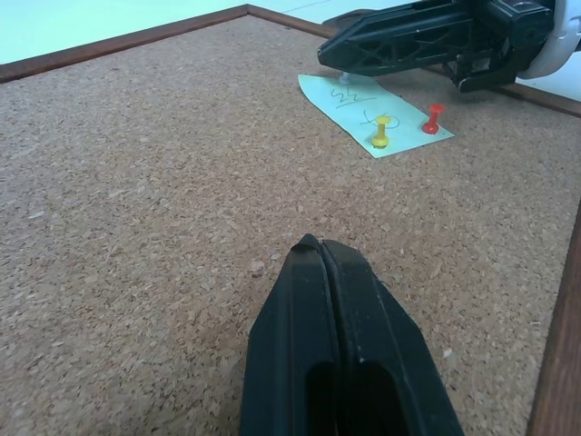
Looking at this photo, what's the depth of the red pushpin at 432,119 in mm? Leave out the unit.
=> 176
Looking at this photo, what's the depth of the yellow pushpin at 382,133 in mm? Leave out the unit.
=> 165
Looking at this photo, what's the depth of the spot at pixel 225,129 in mm? Leave out the unit.
=> 165
Looking at this photo, what's the depth of the spot at pixel 162,234 in mm? Leave out the unit.
=> 117
Looking at this photo, what's the depth of the spot at pixel 535,63 in mm? Leave out the unit.
=> 173
Looking at this photo, what's the depth of the spot at pixel 151,201 in mm? Leave out the unit.
=> 128
Tell me the distance between the camera and the spot at pixel 96,376. Measure in mm. Leave out the unit.
=> 85
the spot at pixel 218,93 further than 500 millimeters from cam
Reply YES or NO.
=> NO
